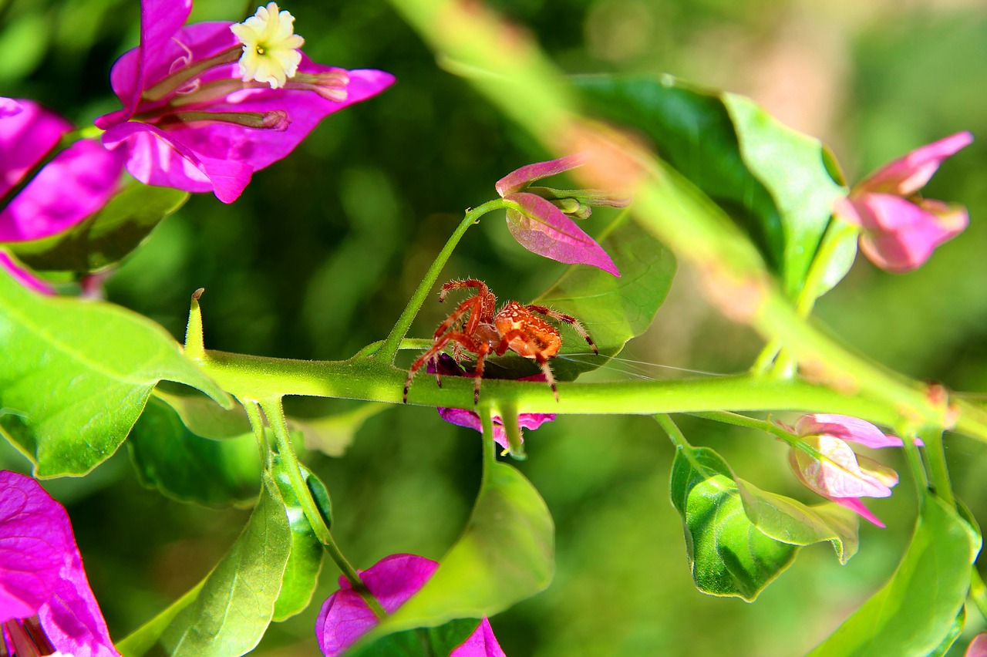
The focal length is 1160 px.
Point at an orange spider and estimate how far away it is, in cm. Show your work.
Position in the image: (496, 334)
Edge pixels: (436, 335), (585, 331)
Size in the image = sqrt((585 - 436)**2 + (335 - 331)**2) = 149 px
Physical size ~ 2.1 cm
Depth = focal length * physical size / size in the image = 1160 * 2.1 / 149 = 16.3 cm
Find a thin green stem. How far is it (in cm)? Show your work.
Position in the image: (309, 502)
Edge pixels: (261, 399), (378, 617)
Size in the image = sqrt((378 - 261)**2 + (617 - 399)**2) = 247 px
Physical size ~ 3.0 cm
Depth = focal length * physical size / size in the image = 1160 * 3.0 / 247 = 14.1 cm
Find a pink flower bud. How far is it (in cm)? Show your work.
Position in the image: (903, 209)
Edge pixels: (870, 258), (958, 133)
Size in the image = sqrt((958 - 870)**2 + (258 - 133)**2) = 153 px
Physical size ~ 1.7 cm
Depth = focal length * physical size / size in the image = 1160 * 1.7 / 153 = 12.9 cm
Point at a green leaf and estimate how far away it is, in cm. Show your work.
Position in the image: (734, 162)
Edge pixels: (582, 77), (851, 253)
Size in the image = sqrt((851 - 582)**2 + (253 - 77)**2) = 321 px
Physical size ~ 3.9 cm
Depth = focal length * physical size / size in the image = 1160 * 3.9 / 321 = 14.1 cm
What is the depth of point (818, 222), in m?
0.143
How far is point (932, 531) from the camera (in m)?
0.130
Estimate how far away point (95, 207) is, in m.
0.154
